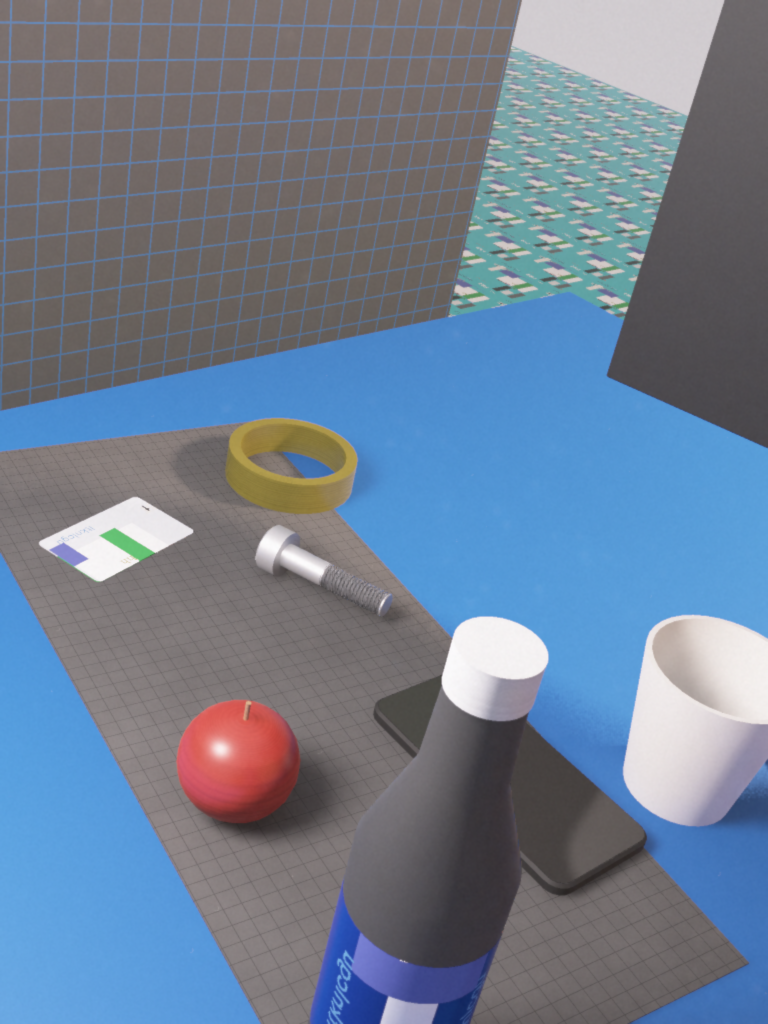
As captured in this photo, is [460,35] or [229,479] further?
[460,35]

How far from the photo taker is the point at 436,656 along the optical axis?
750 millimetres

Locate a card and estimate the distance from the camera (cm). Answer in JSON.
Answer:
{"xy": [116, 539], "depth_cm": 78.8}

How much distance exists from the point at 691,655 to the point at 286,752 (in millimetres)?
243

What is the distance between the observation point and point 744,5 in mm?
661

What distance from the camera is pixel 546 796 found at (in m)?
0.654

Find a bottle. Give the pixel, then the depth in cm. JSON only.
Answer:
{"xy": [438, 849], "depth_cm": 40.2}

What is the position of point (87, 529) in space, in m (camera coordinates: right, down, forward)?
(-0.190, 0.011, 0.792)

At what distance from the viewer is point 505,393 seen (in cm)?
108.3

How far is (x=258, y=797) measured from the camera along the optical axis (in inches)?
22.91

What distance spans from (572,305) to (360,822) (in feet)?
3.088

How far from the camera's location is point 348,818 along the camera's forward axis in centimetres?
62.6

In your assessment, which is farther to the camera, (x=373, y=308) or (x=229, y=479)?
(x=373, y=308)

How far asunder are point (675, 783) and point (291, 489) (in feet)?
1.082

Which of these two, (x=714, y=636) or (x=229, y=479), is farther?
(x=229, y=479)

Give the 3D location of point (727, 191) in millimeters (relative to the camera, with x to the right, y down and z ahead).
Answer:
(195, -182, 701)

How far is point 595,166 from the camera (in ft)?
14.502

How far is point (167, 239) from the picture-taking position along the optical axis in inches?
44.68

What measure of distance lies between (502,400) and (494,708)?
71.3 centimetres
